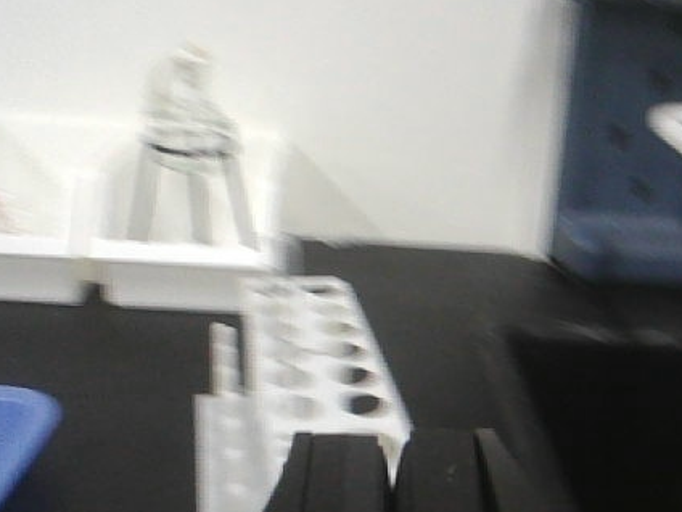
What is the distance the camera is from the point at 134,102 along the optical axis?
2.832 ft

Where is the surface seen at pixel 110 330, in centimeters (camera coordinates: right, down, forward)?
(-18.9, 6.2, 67.0)

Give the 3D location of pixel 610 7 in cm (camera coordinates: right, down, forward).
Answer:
(26.7, -24.6, 78.4)

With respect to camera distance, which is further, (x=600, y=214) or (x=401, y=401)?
(x=600, y=214)

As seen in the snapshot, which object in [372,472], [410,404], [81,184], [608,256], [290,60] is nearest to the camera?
[372,472]

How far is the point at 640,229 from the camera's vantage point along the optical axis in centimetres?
84.6

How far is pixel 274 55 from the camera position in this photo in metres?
0.841

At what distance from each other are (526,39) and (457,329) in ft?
1.072

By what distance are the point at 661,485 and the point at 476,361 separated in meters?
0.258

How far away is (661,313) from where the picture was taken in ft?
2.502

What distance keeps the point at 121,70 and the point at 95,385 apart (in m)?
0.390

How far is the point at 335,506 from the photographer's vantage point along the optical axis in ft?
0.319

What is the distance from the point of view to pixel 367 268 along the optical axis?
0.840 m

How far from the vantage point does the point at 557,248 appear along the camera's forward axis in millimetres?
863

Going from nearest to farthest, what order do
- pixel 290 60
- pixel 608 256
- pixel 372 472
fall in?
pixel 372 472, pixel 608 256, pixel 290 60

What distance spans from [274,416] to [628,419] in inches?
18.48

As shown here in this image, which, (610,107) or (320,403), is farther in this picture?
(610,107)

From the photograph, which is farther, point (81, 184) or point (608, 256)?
point (608, 256)

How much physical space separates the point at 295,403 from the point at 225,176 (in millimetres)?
396

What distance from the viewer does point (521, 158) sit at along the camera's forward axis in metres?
0.873

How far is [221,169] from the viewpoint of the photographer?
741 mm

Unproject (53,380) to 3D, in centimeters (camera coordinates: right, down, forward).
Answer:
(-20.7, 9.1, 59.3)

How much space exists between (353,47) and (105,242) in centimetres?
33.3
